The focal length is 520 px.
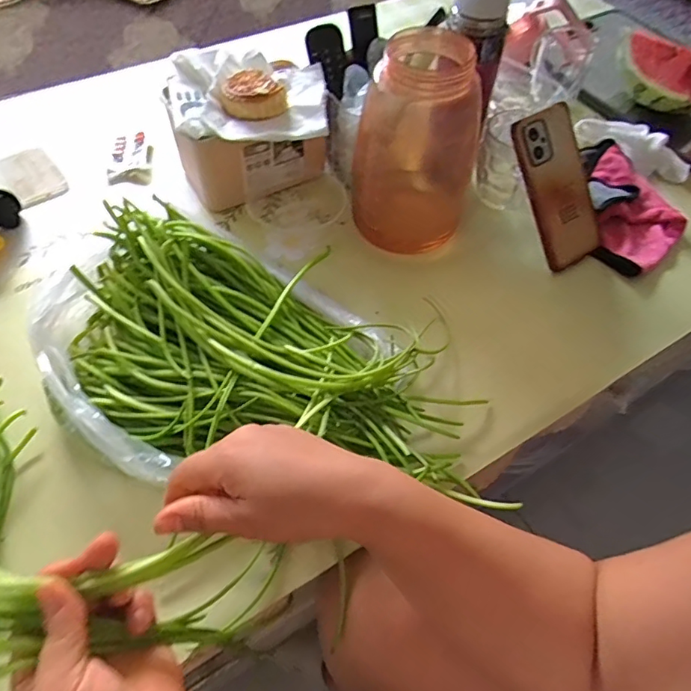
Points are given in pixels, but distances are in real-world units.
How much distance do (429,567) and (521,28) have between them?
81.1cm

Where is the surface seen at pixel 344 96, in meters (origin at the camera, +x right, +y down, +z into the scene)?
(-0.001, -0.276, 0.577)

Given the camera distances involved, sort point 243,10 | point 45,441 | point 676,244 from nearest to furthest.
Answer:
point 45,441
point 676,244
point 243,10

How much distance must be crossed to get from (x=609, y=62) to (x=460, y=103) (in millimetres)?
427

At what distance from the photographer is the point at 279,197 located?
636 mm

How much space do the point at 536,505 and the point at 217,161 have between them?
161.9cm

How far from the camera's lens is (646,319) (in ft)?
1.911

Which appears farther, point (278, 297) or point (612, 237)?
point (612, 237)

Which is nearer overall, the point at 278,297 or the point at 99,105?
the point at 278,297

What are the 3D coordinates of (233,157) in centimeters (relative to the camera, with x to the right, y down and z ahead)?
(-12.1, -20.4, 56.4)

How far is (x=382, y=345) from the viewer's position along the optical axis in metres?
0.489

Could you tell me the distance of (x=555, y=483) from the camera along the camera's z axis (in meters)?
1.695

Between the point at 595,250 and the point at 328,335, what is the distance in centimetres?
34.2

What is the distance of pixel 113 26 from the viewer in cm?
110.2

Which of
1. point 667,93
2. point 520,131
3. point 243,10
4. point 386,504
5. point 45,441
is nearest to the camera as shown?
point 386,504

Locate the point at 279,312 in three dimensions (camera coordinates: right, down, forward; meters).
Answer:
(-0.061, -0.030, 0.477)

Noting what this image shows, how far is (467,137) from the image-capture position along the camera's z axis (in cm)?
49.5

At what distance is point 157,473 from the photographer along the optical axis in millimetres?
399

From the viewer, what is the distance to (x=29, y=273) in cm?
55.7

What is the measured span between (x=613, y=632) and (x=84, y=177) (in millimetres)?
701

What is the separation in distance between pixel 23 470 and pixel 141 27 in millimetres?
1063

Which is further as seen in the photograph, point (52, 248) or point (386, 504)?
point (52, 248)

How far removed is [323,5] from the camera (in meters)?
1.352
